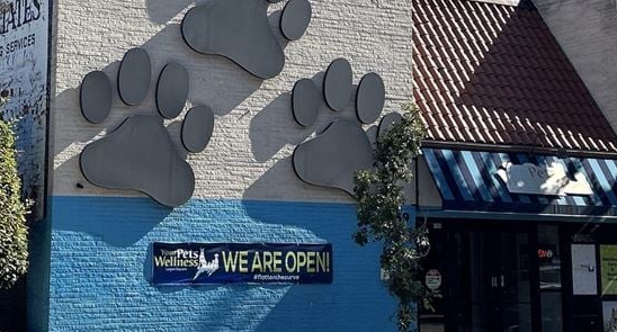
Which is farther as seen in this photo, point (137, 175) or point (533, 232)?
point (533, 232)

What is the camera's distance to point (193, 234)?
1624cm

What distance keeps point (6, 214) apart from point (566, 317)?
31.8ft

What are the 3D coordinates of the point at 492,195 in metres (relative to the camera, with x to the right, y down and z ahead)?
(2.79, 0.44, 18.01)

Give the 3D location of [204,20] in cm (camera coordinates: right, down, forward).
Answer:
(-148, -206, 1652)

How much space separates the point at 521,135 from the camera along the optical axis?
63.3 ft

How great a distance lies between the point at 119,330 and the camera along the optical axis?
1554 cm

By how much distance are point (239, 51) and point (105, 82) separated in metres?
2.16

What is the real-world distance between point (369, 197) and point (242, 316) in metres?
3.30

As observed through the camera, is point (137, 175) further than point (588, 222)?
No

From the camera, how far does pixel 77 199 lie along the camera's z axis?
1540 centimetres

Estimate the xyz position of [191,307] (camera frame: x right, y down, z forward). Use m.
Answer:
(-1.60, 1.94, 16.12)

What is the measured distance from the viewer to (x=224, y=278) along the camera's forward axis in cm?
1643

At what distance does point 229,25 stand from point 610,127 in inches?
296

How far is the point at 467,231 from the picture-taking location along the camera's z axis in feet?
61.8

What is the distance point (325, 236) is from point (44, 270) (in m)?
4.29

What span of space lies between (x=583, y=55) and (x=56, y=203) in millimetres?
10315

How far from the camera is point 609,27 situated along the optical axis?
20.6 metres

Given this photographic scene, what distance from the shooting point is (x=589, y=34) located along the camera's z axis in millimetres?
20921

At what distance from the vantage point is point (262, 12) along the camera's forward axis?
672 inches

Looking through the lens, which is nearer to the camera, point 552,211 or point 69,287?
point 69,287
